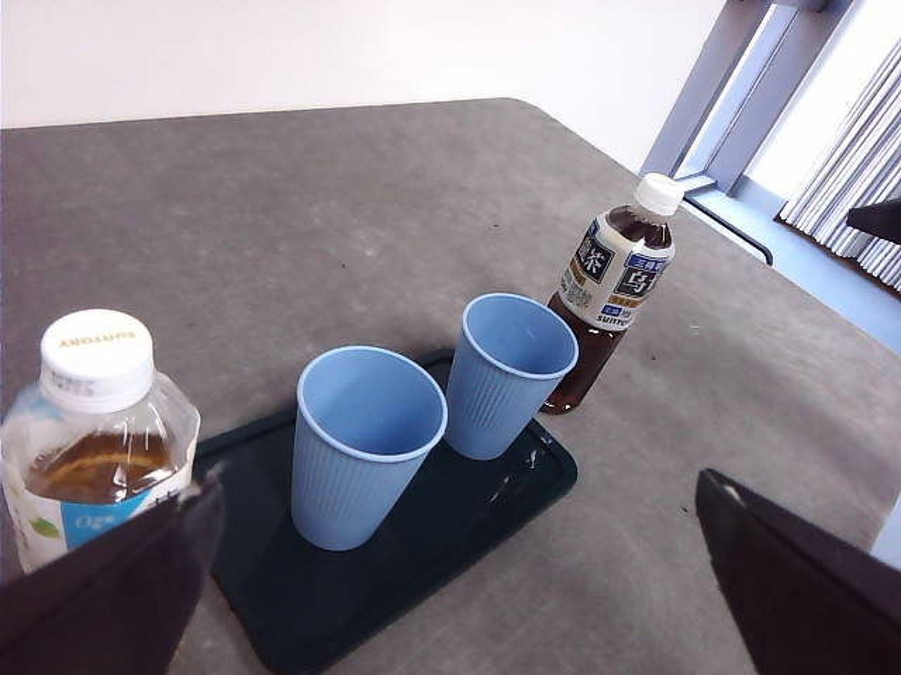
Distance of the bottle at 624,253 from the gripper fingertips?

Something like 34.8 centimeters.

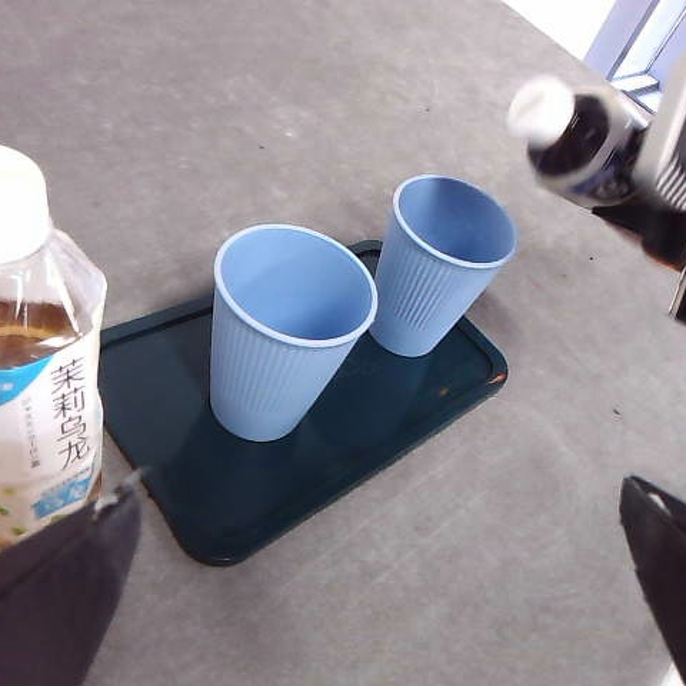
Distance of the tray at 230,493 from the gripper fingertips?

Something like 25.0 centimeters.

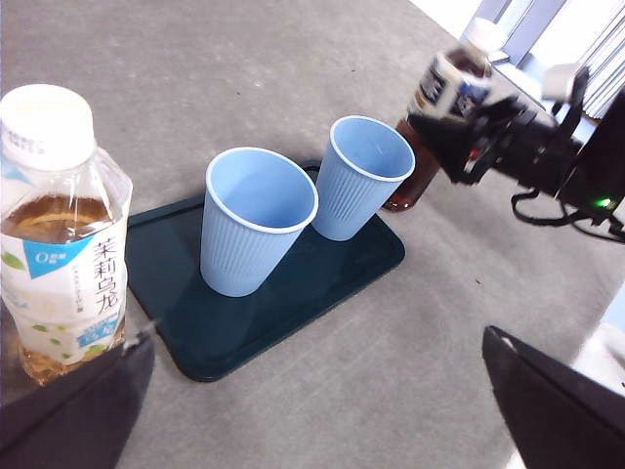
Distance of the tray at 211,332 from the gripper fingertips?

Something like 24.7 centimeters.

